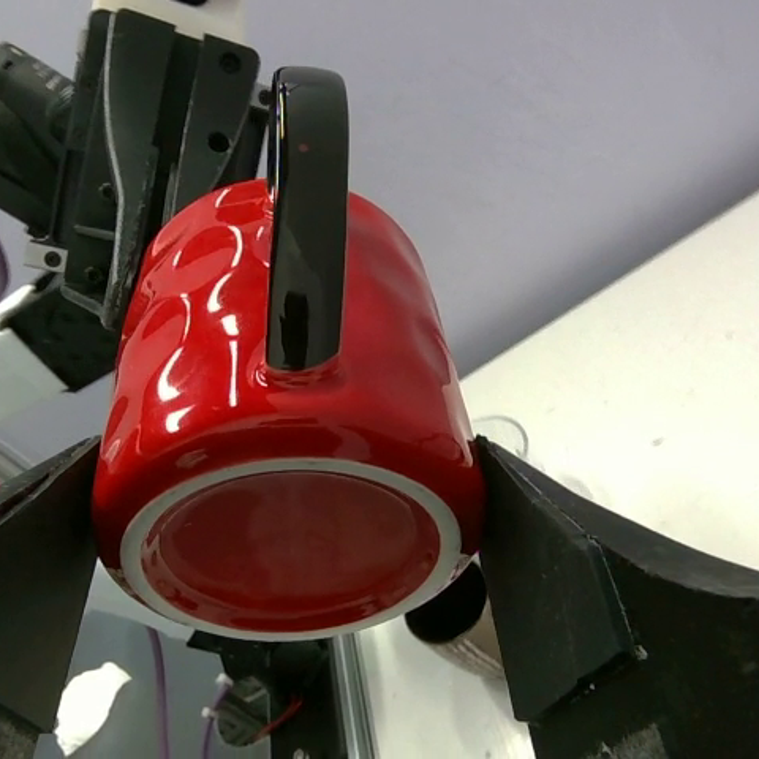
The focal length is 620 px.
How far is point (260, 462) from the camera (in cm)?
10.9
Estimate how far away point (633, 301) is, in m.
0.649
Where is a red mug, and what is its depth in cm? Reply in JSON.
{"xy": [290, 490], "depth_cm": 12.4}
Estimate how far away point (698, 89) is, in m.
0.633
